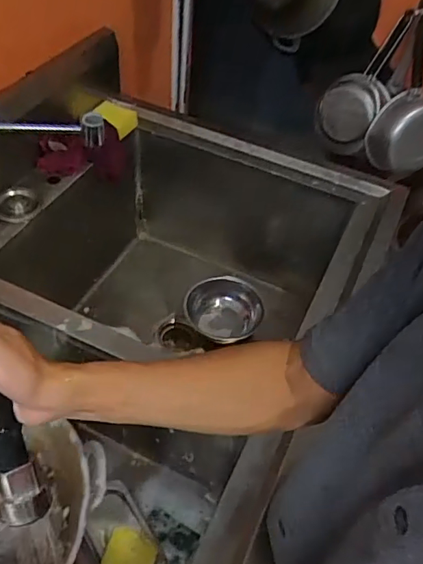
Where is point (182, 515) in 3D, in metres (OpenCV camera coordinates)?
(-0.051, 0.416, 0.851)

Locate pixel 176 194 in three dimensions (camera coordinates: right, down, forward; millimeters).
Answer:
(-85, -211, 1240)

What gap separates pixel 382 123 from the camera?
4.080 ft

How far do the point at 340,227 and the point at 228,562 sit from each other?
2.750 feet

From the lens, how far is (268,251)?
1.20 metres

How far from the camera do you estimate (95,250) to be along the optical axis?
124.9 centimetres

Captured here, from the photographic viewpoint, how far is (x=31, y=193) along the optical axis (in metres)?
0.92

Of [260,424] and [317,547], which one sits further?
[260,424]

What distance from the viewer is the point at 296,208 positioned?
1.15 m

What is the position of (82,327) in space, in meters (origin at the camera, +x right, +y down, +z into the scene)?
(-0.193, 0.068, 0.737)

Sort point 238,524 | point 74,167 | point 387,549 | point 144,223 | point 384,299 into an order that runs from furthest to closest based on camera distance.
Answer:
1. point 144,223
2. point 74,167
3. point 238,524
4. point 384,299
5. point 387,549

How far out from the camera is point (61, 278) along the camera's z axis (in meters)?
1.25

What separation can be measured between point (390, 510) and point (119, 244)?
107.7 cm

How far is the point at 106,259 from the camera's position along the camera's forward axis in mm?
1281

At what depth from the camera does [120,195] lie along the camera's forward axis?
119.5 cm

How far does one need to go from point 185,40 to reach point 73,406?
1346 mm

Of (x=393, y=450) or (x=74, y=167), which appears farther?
(x=74, y=167)

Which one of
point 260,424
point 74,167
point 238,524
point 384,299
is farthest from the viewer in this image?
point 74,167

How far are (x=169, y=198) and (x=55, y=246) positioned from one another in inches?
11.80

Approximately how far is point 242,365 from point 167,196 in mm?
850

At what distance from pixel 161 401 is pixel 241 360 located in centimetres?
8.3

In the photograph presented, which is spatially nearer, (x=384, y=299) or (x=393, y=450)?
(x=393, y=450)

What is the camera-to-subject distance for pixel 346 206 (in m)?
1.15
